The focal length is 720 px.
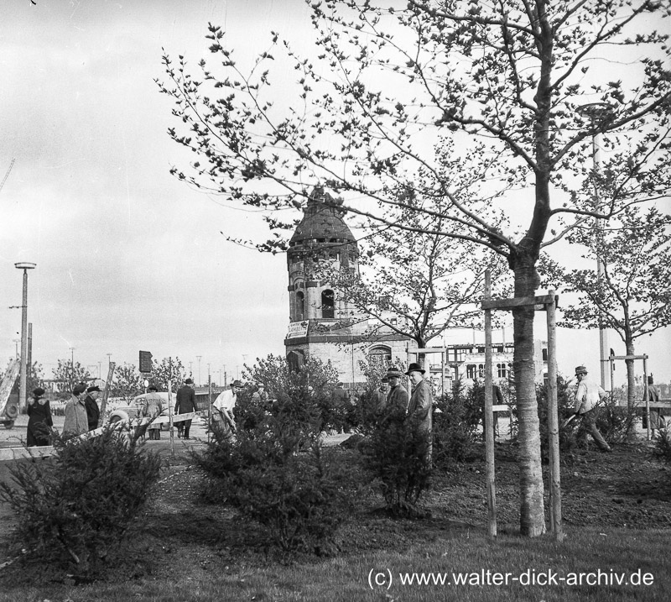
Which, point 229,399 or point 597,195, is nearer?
point 597,195

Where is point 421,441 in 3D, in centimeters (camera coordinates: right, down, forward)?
(107, 174, 891)

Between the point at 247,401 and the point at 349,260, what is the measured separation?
7.26m

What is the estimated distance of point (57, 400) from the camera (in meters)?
61.4

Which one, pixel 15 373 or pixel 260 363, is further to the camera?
pixel 260 363

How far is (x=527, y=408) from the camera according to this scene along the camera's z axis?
26.3 feet

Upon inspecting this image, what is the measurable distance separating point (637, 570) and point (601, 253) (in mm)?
14680

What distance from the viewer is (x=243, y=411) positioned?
15719 mm

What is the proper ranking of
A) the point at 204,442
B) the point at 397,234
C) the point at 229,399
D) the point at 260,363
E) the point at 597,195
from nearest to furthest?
the point at 204,442, the point at 597,195, the point at 229,399, the point at 397,234, the point at 260,363

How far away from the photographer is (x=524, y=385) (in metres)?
8.12

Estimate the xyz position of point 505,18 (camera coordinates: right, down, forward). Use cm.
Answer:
(184, -307, 779)

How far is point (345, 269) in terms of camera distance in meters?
21.0

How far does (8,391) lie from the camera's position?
23.3 meters

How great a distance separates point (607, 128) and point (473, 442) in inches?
325

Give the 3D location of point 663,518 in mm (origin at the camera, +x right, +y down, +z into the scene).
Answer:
(4045, 2676, 8844)

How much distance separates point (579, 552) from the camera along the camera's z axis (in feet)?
23.0

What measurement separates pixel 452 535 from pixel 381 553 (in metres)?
1.20

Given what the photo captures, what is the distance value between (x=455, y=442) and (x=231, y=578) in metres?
7.08

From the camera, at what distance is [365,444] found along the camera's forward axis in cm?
915

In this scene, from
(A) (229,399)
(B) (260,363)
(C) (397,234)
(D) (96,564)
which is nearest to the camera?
(D) (96,564)

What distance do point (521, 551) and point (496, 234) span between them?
3520 millimetres

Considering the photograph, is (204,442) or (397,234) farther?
(397,234)

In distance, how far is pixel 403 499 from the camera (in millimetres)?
8922
